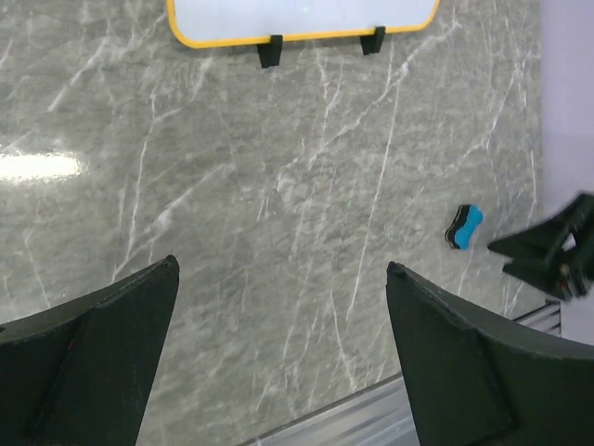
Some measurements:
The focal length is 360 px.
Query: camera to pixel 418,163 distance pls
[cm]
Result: 52.5
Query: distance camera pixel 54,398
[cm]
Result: 7.5
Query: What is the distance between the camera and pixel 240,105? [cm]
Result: 38.7
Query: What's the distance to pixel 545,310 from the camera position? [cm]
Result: 73.0
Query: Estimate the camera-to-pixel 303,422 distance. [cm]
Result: 44.8
